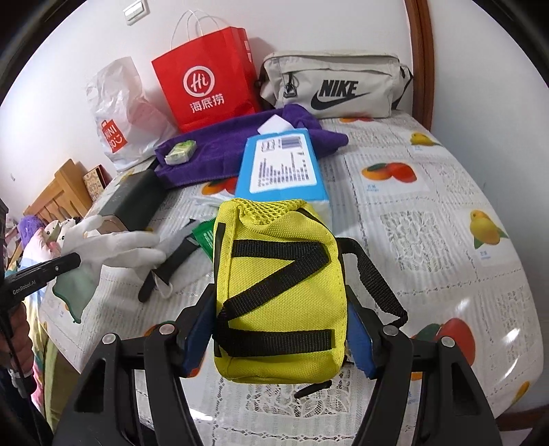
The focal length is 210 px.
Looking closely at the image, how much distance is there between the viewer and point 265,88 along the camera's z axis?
17.09 inches

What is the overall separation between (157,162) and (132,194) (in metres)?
0.186

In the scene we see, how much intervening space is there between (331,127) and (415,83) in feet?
1.262

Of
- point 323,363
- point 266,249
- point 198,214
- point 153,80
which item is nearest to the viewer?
point 323,363

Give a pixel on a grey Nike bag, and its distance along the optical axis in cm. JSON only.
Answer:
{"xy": [333, 86], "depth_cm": 37.3}

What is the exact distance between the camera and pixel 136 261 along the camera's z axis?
7.69 inches

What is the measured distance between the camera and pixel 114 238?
179 mm

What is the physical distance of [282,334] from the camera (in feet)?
0.305

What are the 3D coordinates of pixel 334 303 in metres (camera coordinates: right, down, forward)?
(0.027, 0.034, 0.096)

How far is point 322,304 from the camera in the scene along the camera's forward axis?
0.096m

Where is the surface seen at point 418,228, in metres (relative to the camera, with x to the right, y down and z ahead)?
(0.153, -0.005, 0.197)

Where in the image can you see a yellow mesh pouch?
(278, 274)

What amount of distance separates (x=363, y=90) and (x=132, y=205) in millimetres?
507

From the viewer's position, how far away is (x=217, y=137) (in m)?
0.457

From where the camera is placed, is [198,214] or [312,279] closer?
[312,279]

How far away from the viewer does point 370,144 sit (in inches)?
13.00

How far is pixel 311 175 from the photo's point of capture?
0.198 m

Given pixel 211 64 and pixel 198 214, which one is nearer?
pixel 198 214

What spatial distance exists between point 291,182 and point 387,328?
0.505 feet
